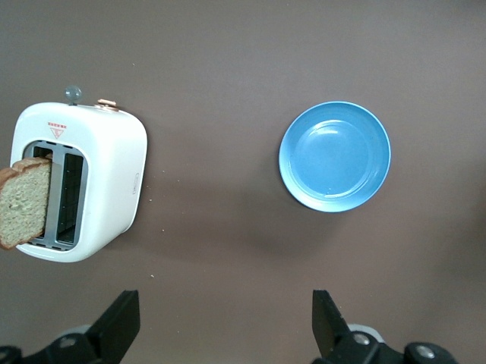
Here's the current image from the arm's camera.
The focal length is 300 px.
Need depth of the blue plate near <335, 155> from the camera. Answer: 538 mm
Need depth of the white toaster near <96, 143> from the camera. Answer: 384 mm
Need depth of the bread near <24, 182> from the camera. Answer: 357 mm
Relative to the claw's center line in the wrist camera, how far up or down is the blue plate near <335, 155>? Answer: 83 mm up
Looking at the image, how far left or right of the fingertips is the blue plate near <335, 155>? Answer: 174 mm to the right
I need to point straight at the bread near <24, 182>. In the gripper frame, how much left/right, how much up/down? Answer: 261 mm to the left, then 49 mm up
